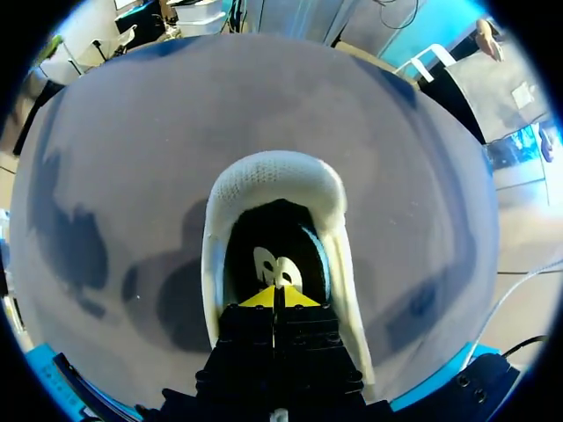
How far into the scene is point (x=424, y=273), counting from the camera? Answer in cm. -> The camera is 19.1 cm from point (x=424, y=273).
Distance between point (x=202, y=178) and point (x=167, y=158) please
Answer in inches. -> It's about 1.9 in.
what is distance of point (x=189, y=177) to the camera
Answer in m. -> Point (x=189, y=177) sits about 0.158 m away.
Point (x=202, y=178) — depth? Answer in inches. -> It's 6.3 in away.
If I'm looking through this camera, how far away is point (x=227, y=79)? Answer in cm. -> Around 17.8 cm.
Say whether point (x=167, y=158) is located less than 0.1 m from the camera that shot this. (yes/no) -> No
